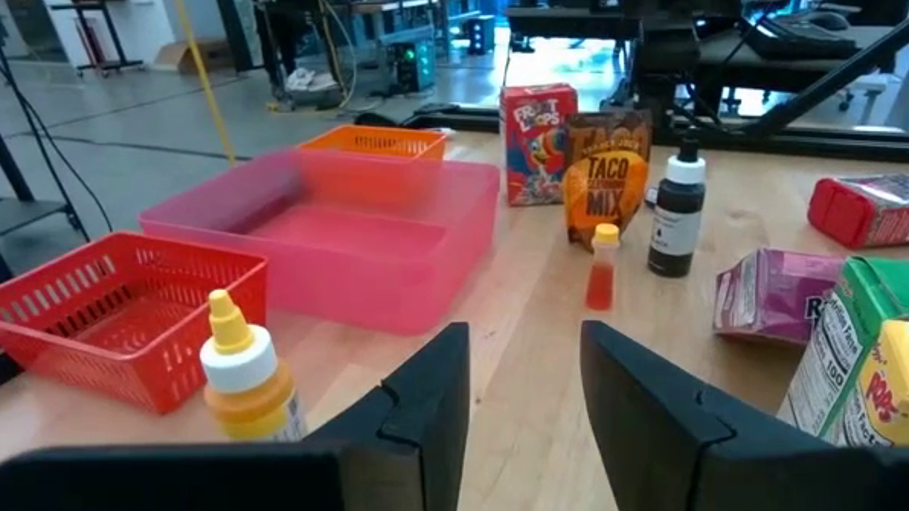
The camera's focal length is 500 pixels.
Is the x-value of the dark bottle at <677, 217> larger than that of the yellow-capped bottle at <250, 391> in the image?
Yes
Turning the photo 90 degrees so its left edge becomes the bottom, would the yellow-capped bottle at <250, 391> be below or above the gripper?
Below
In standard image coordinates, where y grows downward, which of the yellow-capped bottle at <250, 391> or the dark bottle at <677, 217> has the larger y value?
The yellow-capped bottle
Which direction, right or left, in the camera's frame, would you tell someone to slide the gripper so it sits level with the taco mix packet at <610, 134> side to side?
Right
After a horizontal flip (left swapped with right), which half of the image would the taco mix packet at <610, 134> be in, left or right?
Left
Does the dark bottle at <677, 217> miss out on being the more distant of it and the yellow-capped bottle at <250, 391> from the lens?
No
